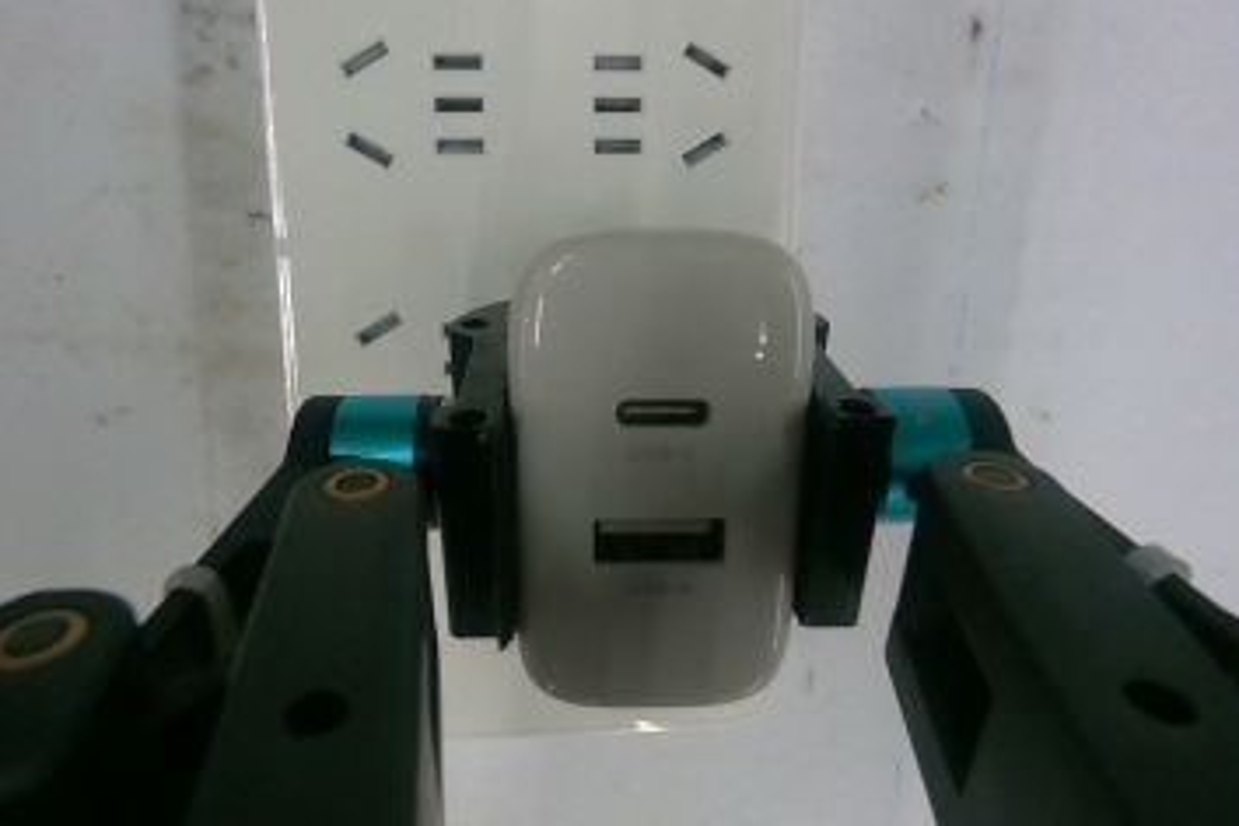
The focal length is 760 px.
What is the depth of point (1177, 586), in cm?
6.1
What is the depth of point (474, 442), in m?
0.071
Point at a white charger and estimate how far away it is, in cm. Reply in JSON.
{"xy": [659, 337], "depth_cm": 7.2}
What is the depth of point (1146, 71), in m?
0.155
